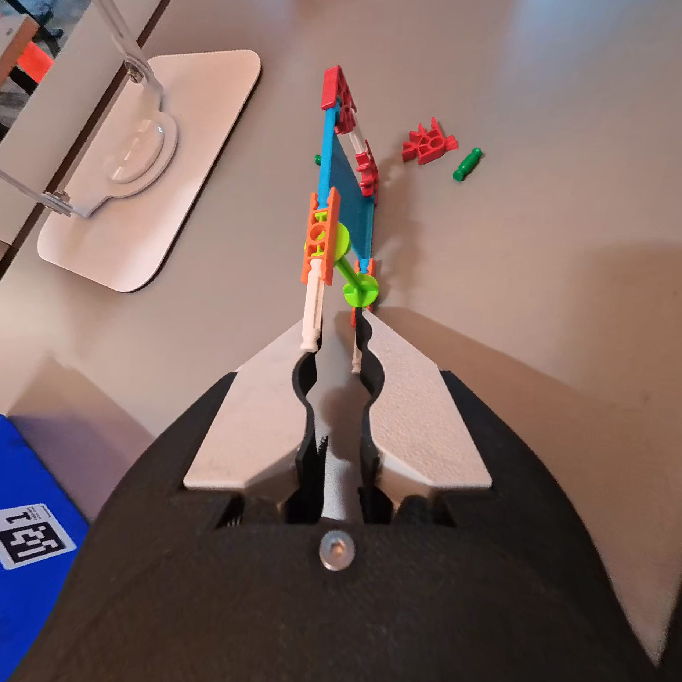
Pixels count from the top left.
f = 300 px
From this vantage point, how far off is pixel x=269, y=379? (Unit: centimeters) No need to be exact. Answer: 9 cm
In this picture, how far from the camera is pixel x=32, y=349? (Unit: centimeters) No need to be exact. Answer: 24 cm
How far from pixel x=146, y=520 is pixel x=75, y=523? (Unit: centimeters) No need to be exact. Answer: 18 cm
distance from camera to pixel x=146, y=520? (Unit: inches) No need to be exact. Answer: 2 in
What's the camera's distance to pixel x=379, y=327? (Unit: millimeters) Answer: 116 mm
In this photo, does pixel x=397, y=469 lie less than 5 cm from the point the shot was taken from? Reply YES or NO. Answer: NO
